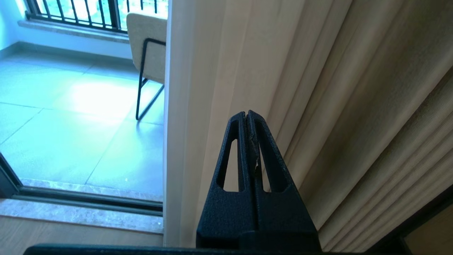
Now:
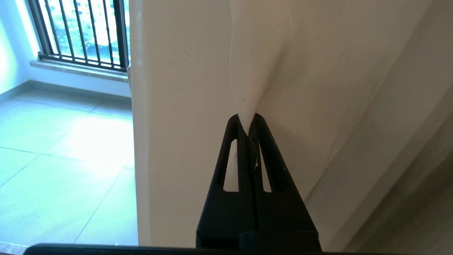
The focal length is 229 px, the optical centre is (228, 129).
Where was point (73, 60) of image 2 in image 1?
[62, 20]
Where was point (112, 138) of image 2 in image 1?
[110, 95]
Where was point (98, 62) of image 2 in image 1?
[89, 22]
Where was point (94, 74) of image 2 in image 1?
[86, 35]
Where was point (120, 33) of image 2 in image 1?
out of view
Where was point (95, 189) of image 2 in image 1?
[100, 137]
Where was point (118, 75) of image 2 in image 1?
[110, 35]
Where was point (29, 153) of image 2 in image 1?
[32, 108]
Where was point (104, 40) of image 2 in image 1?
[94, 0]
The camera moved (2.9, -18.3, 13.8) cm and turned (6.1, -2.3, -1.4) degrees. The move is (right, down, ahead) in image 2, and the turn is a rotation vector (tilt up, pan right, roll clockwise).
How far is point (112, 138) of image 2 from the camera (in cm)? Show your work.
Same point in image 1: (110, 95)
Lens distortion: small
Corrected for the turn = (110, 95) rotated by (-6.1, 2.3, 1.4) degrees = (123, 117)
Parallax in y = 117 - 138 = -21 px
Pixels from centre = 117 - 129 = -12 px
Depth = (focal length * move down - pixels from centre * move ahead) / parallax = (229 * (-18.3) - (-12) * 13.8) / (-21) = (-4190.7 - (-165.6)) / (-21) = -4025.1 / (-21) = 191.7 cm
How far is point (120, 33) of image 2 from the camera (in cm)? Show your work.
Same point in image 1: out of view, so can't triangulate
Depth by eye ≈ 201.1 cm
